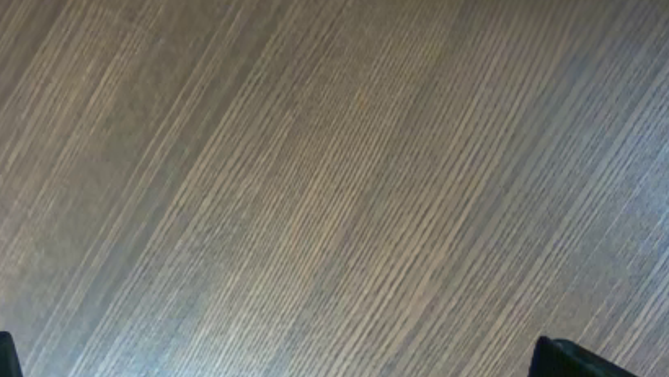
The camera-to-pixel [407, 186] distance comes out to 274 mm.
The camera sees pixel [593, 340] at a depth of 265 mm.
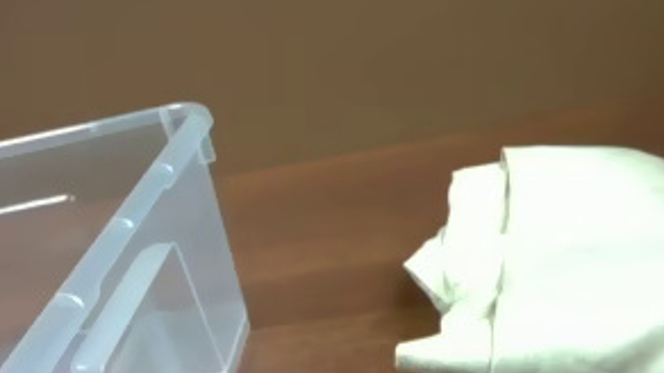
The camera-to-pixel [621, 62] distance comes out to 579 mm.
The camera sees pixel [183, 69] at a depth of 633 mm.
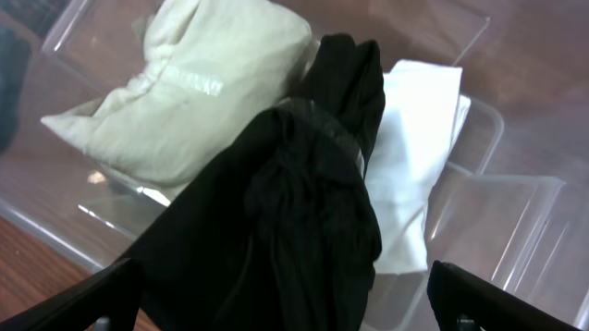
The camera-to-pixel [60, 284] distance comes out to 290 mm.
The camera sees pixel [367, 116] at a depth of 174 mm.
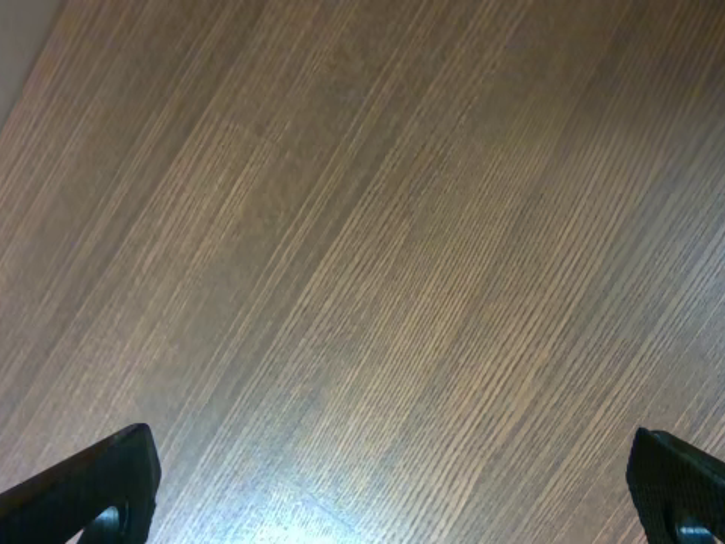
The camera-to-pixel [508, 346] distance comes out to 263 mm.
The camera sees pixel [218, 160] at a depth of 316 mm.
